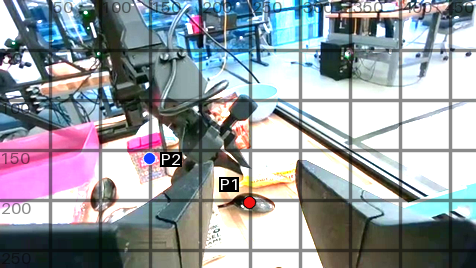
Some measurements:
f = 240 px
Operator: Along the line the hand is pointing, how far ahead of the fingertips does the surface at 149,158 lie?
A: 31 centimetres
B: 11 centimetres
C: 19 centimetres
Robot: A
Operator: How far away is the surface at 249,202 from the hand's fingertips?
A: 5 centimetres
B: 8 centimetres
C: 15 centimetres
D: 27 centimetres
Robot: D
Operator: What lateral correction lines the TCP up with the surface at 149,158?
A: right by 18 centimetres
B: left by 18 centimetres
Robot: B
